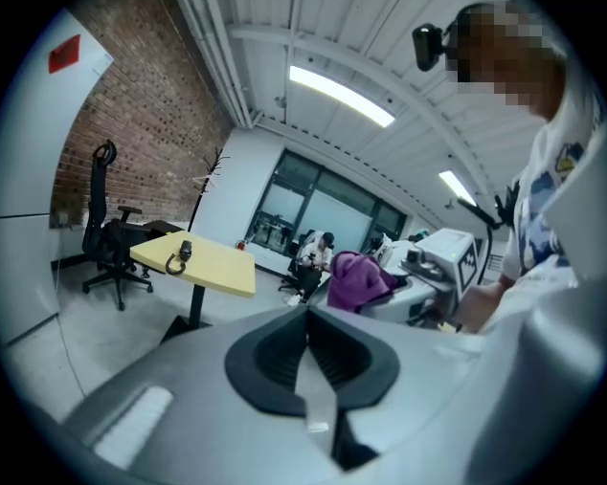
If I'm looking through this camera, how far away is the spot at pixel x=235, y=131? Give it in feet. 7.6ft
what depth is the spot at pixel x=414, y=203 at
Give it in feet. 9.4ft
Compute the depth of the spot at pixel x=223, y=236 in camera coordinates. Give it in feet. 8.7ft
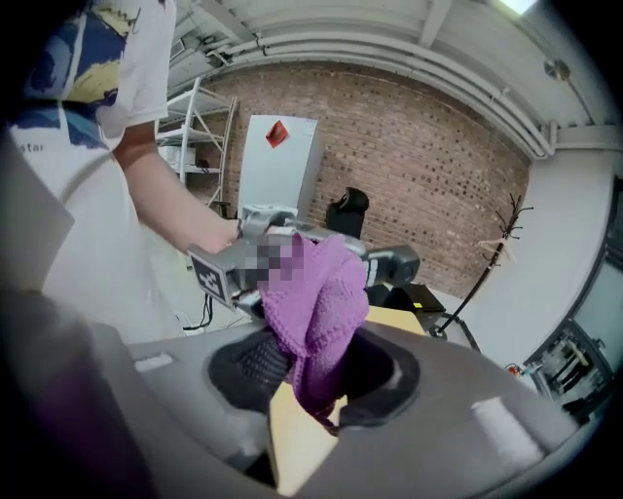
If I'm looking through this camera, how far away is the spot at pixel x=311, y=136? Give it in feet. 2.7ft
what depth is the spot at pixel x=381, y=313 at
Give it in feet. 1.8ft
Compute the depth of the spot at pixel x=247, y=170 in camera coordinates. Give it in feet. 3.2ft
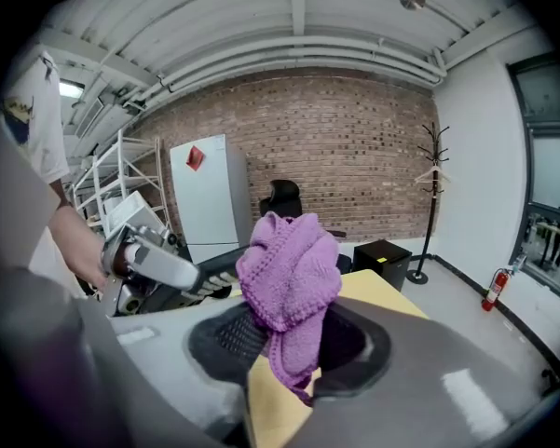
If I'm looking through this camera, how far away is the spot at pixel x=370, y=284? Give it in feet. 1.5ft
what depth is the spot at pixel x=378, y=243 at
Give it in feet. 4.0ft
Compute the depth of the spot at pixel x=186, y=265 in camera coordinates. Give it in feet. 0.4ft
